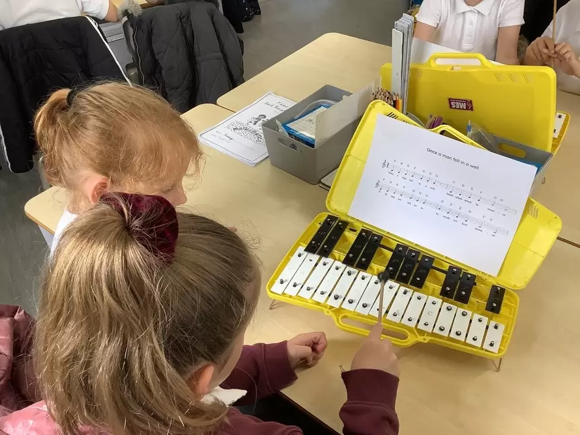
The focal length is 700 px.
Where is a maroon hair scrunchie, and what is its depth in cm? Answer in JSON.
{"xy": [152, 228], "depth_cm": 85.3}
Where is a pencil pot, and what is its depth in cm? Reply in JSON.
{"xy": [304, 152], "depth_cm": 140.0}
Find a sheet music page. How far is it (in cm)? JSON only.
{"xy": [442, 194], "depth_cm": 119.5}
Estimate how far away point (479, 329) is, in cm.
111.5
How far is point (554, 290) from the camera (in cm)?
119.9
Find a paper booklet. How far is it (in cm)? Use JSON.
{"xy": [246, 129], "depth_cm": 163.4}
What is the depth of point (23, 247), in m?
2.222
